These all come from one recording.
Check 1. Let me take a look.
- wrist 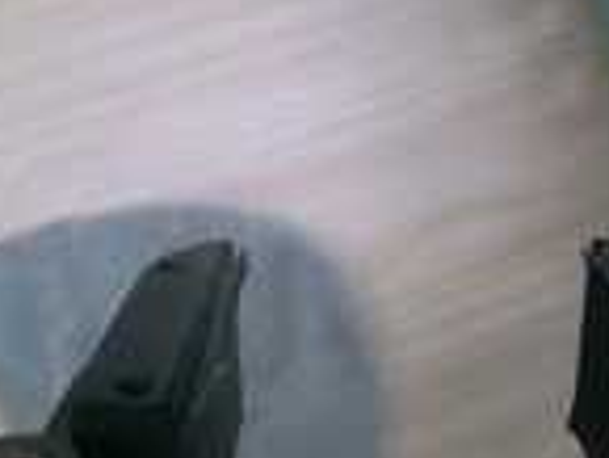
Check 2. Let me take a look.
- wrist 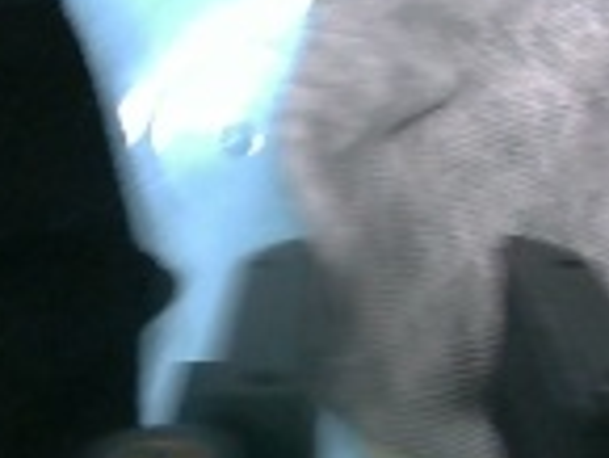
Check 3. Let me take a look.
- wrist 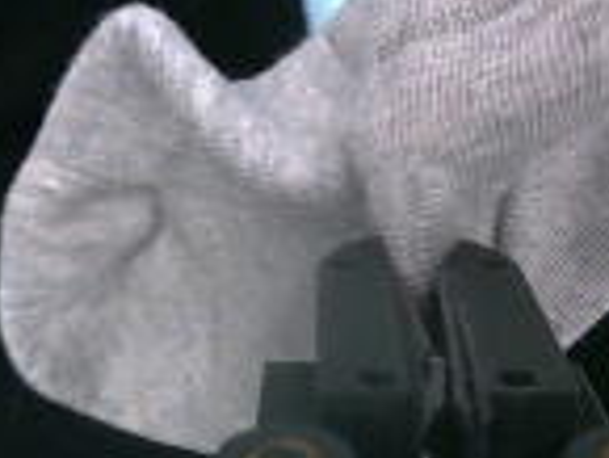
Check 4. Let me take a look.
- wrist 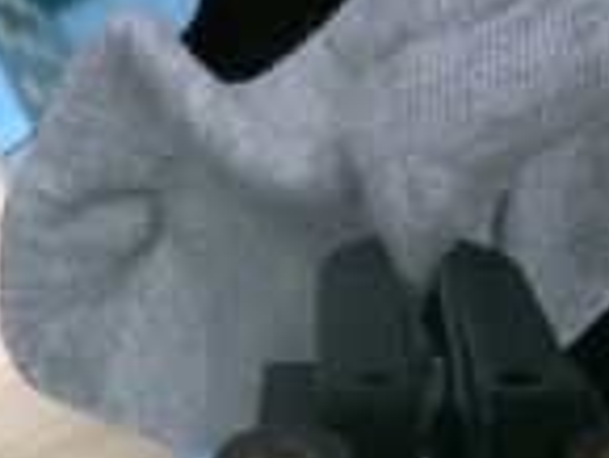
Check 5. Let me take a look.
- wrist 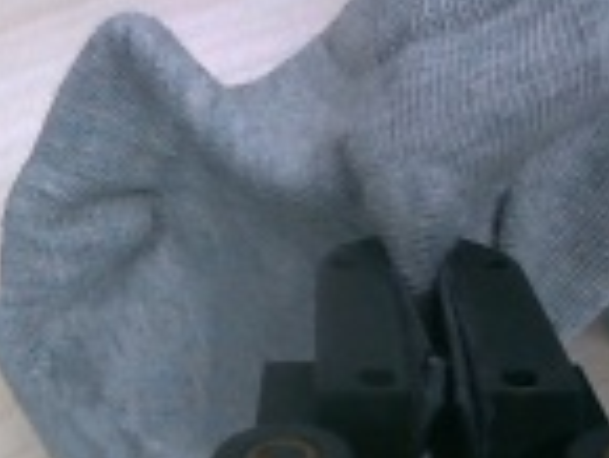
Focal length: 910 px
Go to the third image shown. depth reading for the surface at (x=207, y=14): 6.7 in.
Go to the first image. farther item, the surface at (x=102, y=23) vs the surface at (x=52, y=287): The surface at (x=102, y=23).
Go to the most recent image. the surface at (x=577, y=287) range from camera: 5.6 in.
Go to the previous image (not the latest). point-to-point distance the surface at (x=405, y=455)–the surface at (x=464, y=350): 0.6 in.
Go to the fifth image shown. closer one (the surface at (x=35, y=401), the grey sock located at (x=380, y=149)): The grey sock located at (x=380, y=149).
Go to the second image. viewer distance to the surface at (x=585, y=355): 3.1 in.
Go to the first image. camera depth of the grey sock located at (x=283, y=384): 7.6 in.
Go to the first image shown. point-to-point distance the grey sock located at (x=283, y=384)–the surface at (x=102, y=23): 3.4 in.
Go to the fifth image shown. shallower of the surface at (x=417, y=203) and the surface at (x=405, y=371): The surface at (x=405, y=371).
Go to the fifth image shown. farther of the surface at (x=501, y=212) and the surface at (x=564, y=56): The surface at (x=501, y=212).
